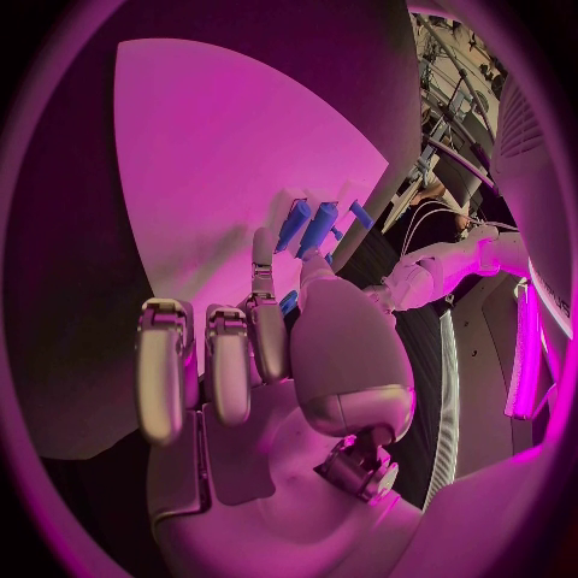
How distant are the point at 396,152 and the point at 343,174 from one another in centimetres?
22.1

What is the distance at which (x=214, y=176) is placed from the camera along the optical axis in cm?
8.1

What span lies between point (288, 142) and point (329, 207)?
0.07 meters

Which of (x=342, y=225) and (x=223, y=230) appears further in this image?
(x=342, y=225)

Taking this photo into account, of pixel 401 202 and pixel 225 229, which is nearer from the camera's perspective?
pixel 225 229

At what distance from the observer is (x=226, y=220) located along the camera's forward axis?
4.34 inches

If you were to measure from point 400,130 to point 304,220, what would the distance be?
0.909 feet

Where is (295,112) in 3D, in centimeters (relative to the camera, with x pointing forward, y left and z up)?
(8.4, -0.7, 9.4)

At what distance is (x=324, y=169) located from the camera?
14.6 centimetres

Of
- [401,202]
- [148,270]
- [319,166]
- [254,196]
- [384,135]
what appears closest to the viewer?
[148,270]

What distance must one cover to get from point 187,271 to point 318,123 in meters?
0.14

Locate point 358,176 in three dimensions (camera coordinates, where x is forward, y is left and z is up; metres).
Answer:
(0.207, -0.110, 0.134)

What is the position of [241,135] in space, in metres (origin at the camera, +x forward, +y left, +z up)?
(0.075, 0.024, 0.069)

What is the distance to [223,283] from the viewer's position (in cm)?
15.8

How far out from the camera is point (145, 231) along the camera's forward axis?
6.8 cm

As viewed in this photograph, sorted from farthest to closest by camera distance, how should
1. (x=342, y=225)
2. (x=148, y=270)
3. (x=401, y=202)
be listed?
1. (x=401, y=202)
2. (x=342, y=225)
3. (x=148, y=270)

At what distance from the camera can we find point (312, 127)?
0.10 m

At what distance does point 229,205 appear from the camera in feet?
0.34

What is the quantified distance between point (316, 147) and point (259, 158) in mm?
58

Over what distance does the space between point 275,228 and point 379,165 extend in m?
0.24

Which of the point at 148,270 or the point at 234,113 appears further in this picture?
the point at 148,270

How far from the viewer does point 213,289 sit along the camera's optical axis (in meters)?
0.15

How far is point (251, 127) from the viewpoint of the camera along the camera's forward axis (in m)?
0.07
